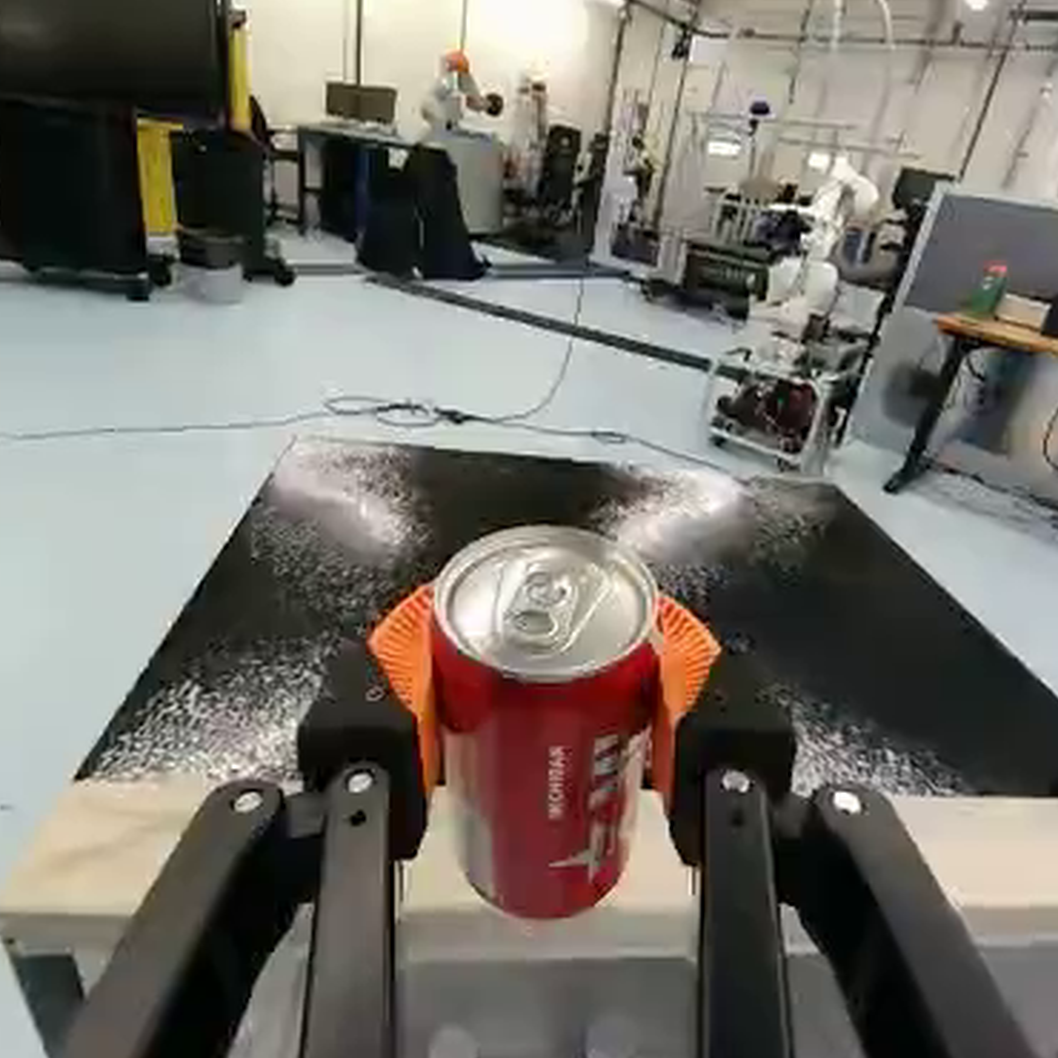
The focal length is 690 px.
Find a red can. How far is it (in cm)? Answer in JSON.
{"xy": [561, 793], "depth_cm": 17.0}
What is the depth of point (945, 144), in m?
6.830
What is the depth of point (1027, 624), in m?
2.069
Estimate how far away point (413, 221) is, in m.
5.365
